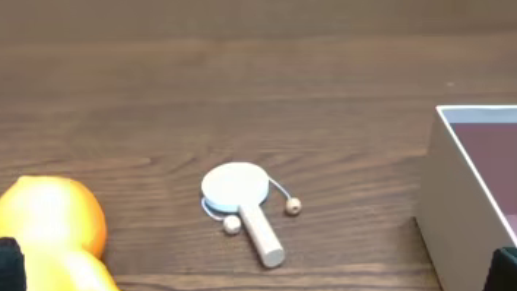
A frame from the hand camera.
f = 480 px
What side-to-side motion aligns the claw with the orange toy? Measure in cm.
Should be 11.8 centimetres left.

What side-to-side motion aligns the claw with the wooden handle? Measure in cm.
Should be 0.3 centimetres right.

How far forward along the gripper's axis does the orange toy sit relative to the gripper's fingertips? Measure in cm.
Estimated 13.6 centimetres.

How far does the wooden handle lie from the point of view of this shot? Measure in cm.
I'd estimate 29.9 centimetres.

